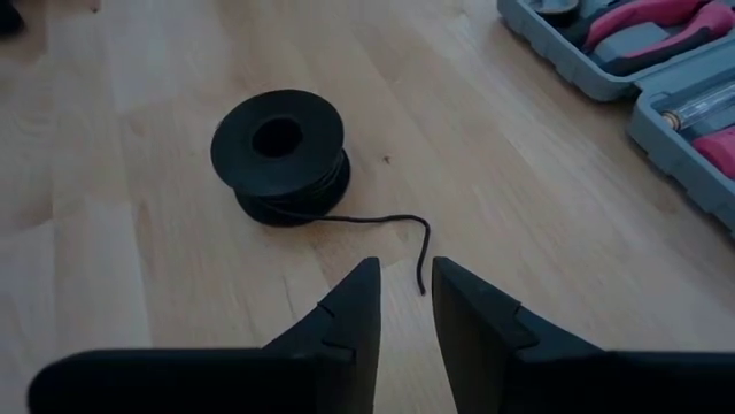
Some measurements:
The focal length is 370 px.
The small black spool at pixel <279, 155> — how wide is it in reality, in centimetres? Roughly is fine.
6 cm.
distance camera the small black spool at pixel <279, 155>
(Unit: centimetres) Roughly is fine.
19 cm.
